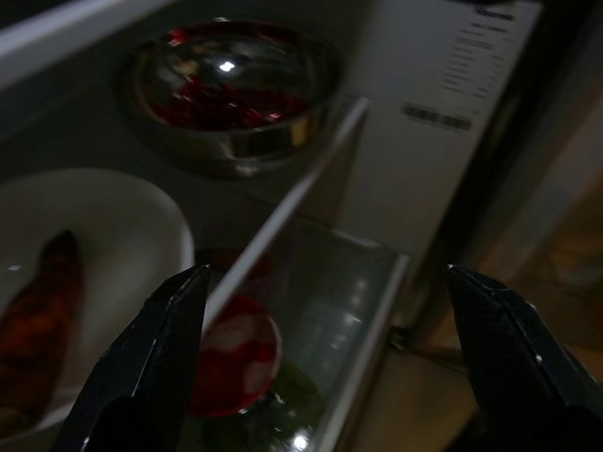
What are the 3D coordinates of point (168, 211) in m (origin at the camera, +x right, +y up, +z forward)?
(-0.084, 0.009, 0.247)

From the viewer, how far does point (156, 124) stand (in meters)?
0.25

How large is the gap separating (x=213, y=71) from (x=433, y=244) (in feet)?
1.18

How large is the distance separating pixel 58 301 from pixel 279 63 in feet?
0.81

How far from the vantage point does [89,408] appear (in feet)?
0.20

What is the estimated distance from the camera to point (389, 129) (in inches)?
16.78

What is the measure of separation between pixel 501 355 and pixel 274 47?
321 millimetres

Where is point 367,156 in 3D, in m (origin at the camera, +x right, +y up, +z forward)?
(0.077, 0.082, 0.461)

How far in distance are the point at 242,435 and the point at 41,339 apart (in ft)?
0.98

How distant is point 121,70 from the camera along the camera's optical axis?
0.29 metres

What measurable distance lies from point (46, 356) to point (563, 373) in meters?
0.22

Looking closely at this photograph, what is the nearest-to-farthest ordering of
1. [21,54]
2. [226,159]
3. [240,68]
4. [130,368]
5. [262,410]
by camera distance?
[130,368]
[21,54]
[226,159]
[240,68]
[262,410]

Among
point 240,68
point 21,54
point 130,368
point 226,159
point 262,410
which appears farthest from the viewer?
point 262,410

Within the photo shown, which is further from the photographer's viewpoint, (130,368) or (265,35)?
(265,35)

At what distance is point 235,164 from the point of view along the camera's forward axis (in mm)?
273

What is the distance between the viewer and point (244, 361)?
40.3 cm

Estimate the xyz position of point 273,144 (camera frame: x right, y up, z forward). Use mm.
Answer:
(-19, 56, 268)

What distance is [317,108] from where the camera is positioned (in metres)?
0.27

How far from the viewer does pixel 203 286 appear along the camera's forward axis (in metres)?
0.10

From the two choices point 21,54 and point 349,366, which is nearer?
point 21,54

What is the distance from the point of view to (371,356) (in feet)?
1.55

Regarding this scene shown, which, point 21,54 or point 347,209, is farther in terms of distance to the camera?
point 347,209

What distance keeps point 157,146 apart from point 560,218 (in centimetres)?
40.8
